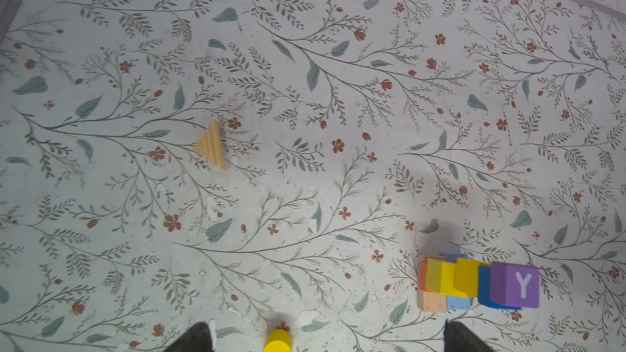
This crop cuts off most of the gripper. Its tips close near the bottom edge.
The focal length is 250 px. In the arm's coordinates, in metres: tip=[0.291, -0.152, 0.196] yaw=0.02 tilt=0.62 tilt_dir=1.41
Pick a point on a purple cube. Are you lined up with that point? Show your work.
Purple cube: pixel (515, 281)
Going straight down, the gripper lands at: (307, 269)
Offset right in the picture ≈ 0.152 m
Offset up in the picture ≈ 0.003 m
Picture right, in the arm's axes = (cos(yaw), sin(yaw)) = (cos(0.02), sin(0.02)) = (1.000, 0.020)
Picture up, in the arm's axes = (-sin(yaw), cos(yaw)) = (-0.020, 1.000)
Move = offset right × picture right + offset up × picture up = 0.152 × (1.000, 0.020) + 0.003 × (-0.020, 1.000) = (0.152, 0.006) m
New position = tip + move = (0.291, -0.152) + (0.152, 0.006) = (0.443, -0.146) m
Length of the move = √(0.152² + 0.006²) = 0.152 m
Lined up (within 0.02 m)? 0.152 ≥ 0.02, so no
